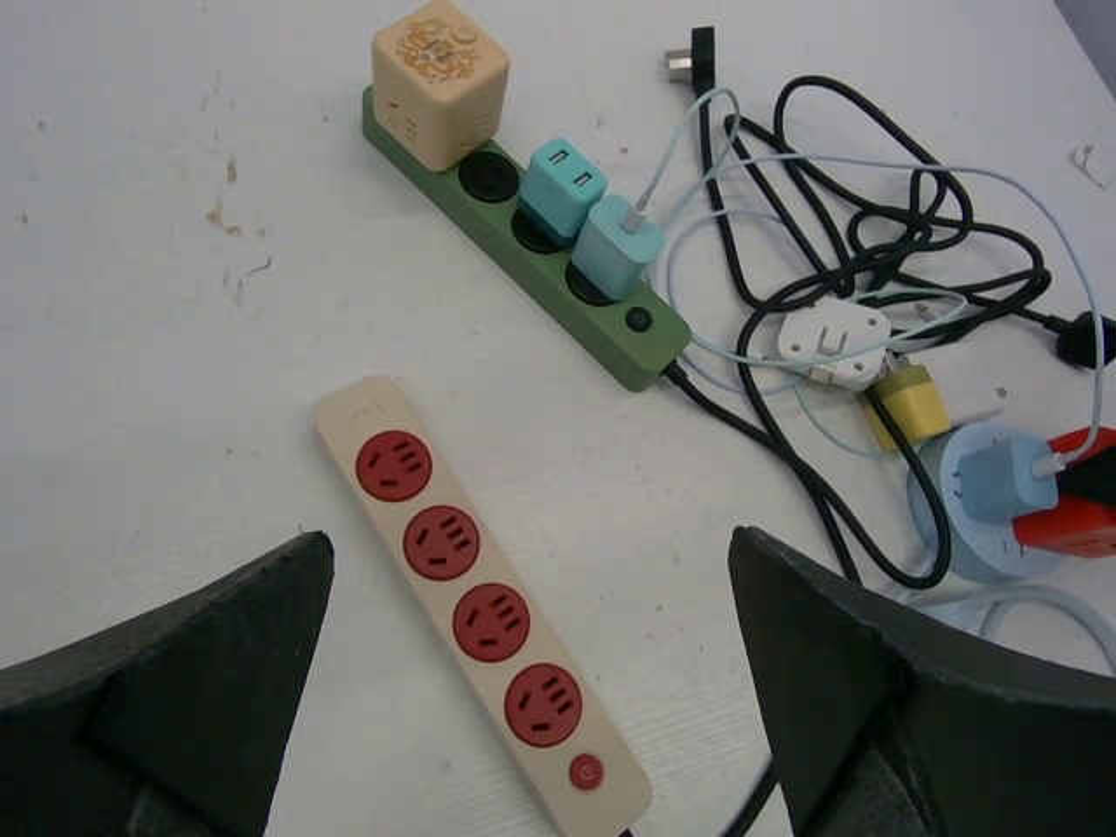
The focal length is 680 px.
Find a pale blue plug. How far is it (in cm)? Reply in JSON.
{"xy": [611, 253], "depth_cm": 36.5}
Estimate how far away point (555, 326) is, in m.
0.415
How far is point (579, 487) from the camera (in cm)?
38.5
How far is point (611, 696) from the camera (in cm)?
35.1
